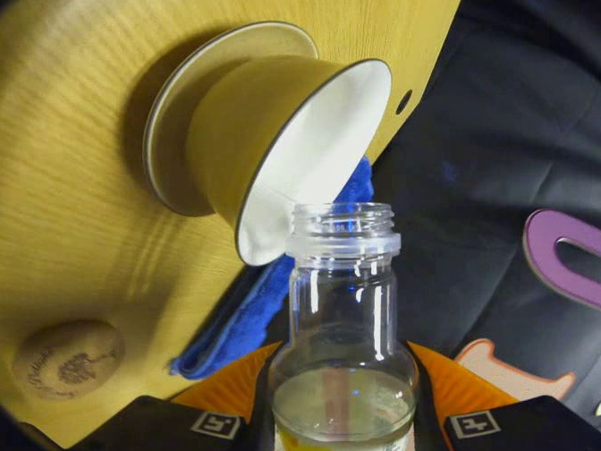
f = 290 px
By what amount is the spot at pixel x=464, y=17 deeper than the spot at pixel x=346, y=245?
(A) 0.428 meters
(B) 0.756 meters
A
How far does the spot at pixel x=561, y=66 lie from the point of view of this shot?
(A) 1.171 meters
(B) 0.398 meters
(C) 0.683 meters
(D) 2.009 meters
B
From the camera, how far is the spot at pixel x=309, y=244?
(A) 0.064 meters
(B) 0.042 meters
(C) 0.097 meters
C
What depth does the camera see the spot at pixel x=543, y=227 at?
(A) 0.413 meters
(B) 0.217 meters
A
Please give distance of the spot at pixel x=543, y=227 from the spot at pixel x=561, y=66.
(A) 0.539 meters
(B) 1.147 meters
A
What's the camera's distance to the spot at pixel x=544, y=174?
(A) 0.261 meters
(B) 0.147 meters
(C) 0.462 meters
C
What is the Euclidean distance between the spot at pixel x=309, y=244 and the spot at pixel x=464, y=17?
(A) 0.295 meters
(B) 0.529 meters
(C) 0.947 meters
(D) 0.165 meters
C
